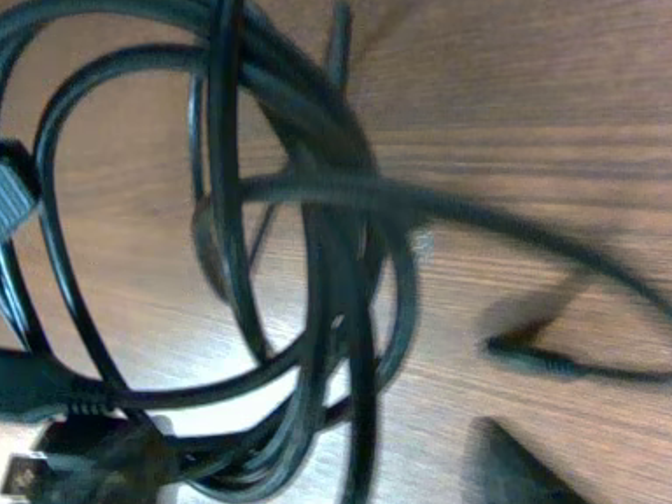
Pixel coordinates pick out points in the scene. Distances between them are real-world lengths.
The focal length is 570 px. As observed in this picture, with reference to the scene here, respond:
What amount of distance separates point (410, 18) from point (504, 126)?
0.209 feet

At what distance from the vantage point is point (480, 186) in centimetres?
22.7

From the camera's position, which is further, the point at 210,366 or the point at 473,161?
the point at 210,366

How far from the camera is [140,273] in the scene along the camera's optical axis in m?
0.39

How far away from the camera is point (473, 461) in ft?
0.79

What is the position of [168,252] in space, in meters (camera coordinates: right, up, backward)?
(-0.110, -0.001, -0.369)

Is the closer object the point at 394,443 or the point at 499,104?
the point at 499,104

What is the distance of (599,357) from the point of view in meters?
0.20

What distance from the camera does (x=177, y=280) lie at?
0.37m

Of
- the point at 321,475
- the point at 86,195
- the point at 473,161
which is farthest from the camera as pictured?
the point at 86,195

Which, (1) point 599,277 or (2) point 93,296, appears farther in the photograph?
(2) point 93,296

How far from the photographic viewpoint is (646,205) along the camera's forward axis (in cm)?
19.0

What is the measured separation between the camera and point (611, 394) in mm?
204

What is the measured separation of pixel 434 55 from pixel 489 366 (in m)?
0.13

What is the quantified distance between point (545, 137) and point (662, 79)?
4.0 cm

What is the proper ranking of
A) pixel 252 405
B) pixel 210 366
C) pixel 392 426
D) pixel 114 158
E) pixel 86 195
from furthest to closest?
pixel 86 195
pixel 114 158
pixel 210 366
pixel 252 405
pixel 392 426

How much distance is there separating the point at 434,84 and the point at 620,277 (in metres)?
0.10

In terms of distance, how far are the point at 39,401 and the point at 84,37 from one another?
1.087 ft

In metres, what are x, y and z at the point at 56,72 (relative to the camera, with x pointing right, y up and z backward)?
(-0.224, 0.144, -0.446)

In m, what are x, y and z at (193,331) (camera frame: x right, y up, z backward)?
(-0.091, -0.051, -0.361)

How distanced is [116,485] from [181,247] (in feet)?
0.97

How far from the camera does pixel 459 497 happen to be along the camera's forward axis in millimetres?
248

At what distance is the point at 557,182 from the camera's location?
0.21 m
